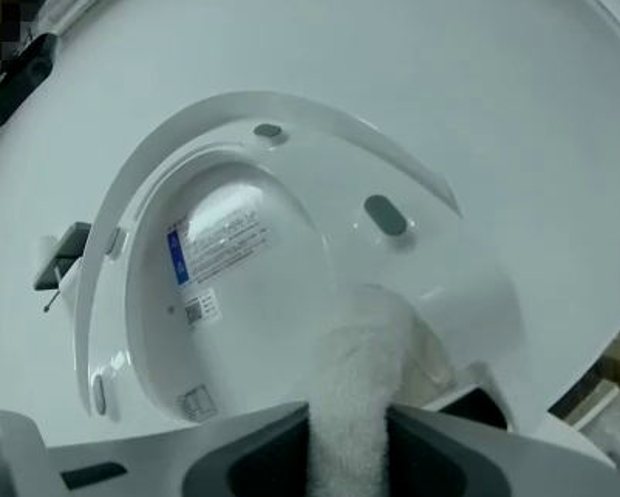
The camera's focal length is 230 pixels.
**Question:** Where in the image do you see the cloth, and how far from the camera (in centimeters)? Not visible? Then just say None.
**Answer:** 354,457, 6.6 cm

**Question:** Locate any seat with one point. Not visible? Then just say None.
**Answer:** 240,271

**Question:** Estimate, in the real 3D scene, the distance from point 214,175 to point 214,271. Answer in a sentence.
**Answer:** From point 214,175 to point 214,271 it is 13.8 cm.

